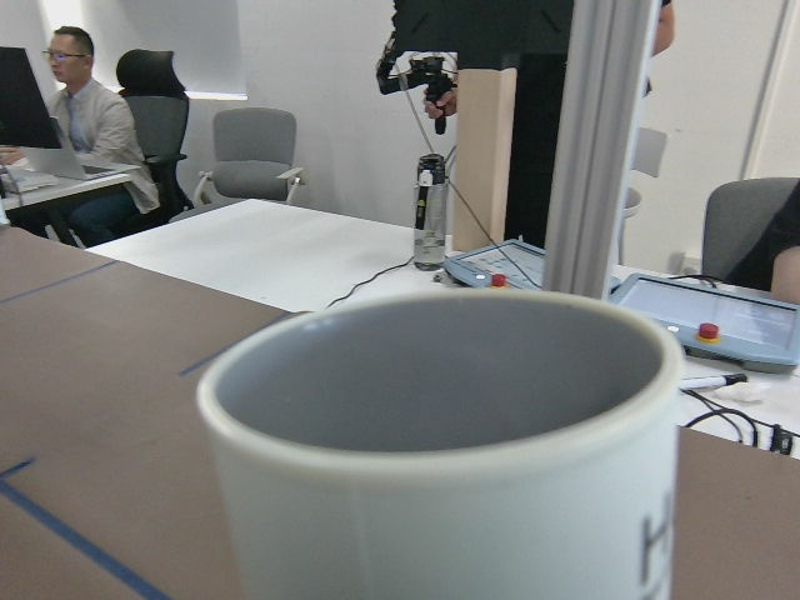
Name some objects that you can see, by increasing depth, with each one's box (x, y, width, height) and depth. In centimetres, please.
- white mug: [198, 290, 484, 310], 13.2 cm
- teach pendant tablet: [610, 274, 190, 98], 90.6 cm
- clear water bottle: [414, 154, 34, 116], 116.3 cm
- wooden block: [452, 69, 64, 182], 119.0 cm
- gray office chair: [701, 178, 99, 102], 137.3 cm
- gray office chair: [172, 108, 132, 112], 279.0 cm

